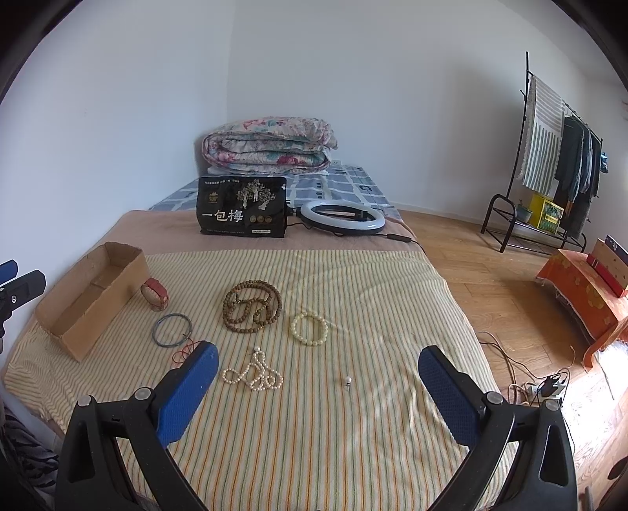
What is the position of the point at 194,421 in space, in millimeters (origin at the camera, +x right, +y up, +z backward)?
(-144, -175, -221)

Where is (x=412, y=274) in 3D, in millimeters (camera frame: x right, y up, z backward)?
(209, -2, -496)

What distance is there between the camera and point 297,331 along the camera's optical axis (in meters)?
0.358

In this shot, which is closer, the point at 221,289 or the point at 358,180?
the point at 221,289

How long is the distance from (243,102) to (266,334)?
172.3 centimetres

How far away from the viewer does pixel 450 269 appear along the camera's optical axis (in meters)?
1.163

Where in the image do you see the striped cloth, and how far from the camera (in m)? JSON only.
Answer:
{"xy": [314, 432], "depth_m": 0.231}

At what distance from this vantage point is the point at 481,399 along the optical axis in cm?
6.0

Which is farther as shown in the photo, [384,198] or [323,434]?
[384,198]

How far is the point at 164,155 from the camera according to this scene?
84.5cm

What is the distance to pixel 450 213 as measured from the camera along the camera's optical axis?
1.844 m

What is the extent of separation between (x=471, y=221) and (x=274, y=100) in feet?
6.382

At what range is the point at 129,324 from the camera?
1.049ft

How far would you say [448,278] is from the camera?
3.578 feet

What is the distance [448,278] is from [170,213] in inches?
49.54

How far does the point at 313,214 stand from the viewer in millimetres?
646

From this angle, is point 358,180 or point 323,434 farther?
point 358,180

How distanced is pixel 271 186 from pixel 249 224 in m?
0.110
